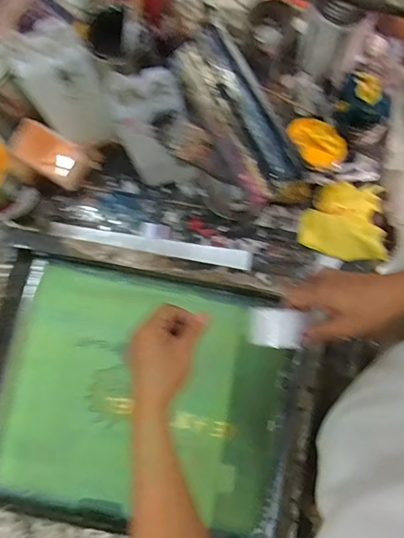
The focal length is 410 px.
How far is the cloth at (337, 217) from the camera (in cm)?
70.8
